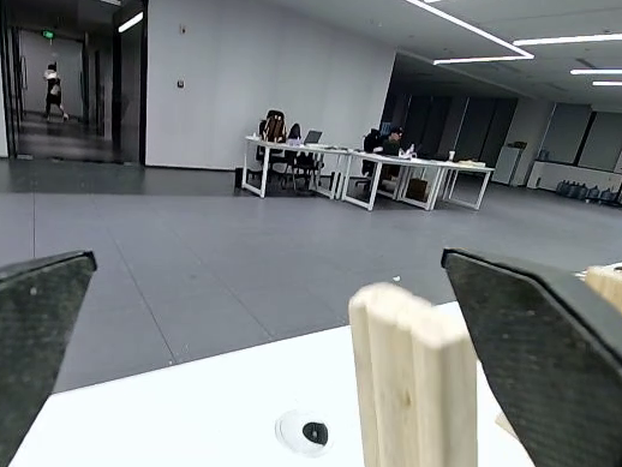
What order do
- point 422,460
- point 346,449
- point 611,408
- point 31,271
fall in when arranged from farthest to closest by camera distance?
point 346,449
point 422,460
point 31,271
point 611,408

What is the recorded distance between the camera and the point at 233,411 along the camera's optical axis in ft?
1.224

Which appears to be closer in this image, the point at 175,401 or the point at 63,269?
the point at 63,269

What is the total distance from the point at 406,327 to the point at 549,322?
5.5cm

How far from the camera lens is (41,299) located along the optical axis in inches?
2.88

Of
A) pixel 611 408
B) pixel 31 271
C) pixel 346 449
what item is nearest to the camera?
pixel 611 408

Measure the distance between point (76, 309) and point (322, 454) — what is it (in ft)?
1.069

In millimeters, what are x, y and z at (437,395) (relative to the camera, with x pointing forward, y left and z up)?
(112, -39, -50)

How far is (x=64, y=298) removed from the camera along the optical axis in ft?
0.265

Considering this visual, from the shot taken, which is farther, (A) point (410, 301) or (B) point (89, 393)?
(B) point (89, 393)

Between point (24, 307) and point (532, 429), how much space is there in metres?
0.099

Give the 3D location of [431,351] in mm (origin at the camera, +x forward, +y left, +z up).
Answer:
(109, -36, -35)

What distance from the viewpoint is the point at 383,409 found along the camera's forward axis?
0.418 ft

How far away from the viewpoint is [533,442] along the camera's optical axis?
6.7cm

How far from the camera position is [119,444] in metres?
0.309

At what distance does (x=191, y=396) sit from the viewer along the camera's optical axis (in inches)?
15.00

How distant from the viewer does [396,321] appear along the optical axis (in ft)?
0.385

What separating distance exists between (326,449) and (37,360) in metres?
0.339

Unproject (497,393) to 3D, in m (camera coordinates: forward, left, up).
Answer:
(0.077, -0.039, -0.034)

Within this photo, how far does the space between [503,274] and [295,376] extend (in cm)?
41.2

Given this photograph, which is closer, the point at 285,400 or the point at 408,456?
the point at 408,456

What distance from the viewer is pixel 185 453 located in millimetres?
314
